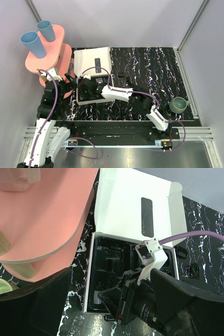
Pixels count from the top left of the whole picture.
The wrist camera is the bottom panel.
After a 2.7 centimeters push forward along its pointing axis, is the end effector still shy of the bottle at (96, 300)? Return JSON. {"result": true}
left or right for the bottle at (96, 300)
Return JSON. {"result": "left"}
